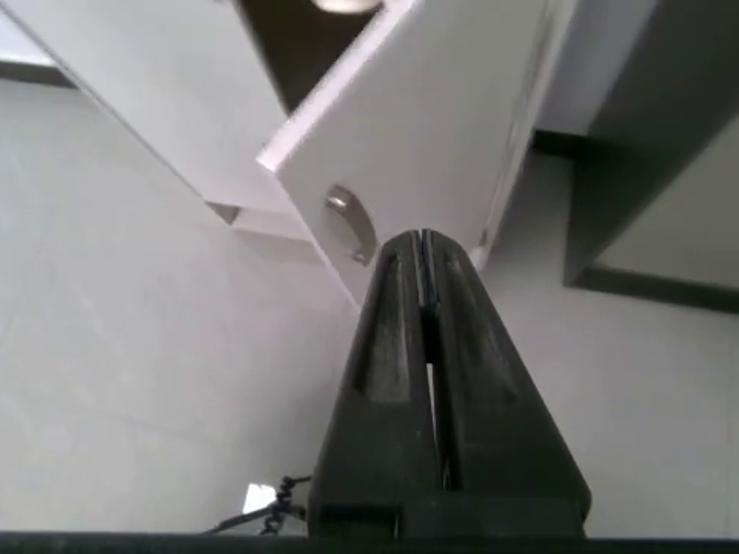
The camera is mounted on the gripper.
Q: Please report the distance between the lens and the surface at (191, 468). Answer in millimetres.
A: roughly 967 millimetres
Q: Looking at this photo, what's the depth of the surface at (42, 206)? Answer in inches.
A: roughly 45.0 inches
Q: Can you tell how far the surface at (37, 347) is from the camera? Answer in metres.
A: roughly 1.059 metres
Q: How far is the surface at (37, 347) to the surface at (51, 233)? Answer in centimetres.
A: roughly 25.0 centimetres
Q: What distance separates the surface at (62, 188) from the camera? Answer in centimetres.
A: roughly 114.6 centimetres
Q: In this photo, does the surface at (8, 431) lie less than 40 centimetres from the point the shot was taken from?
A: no
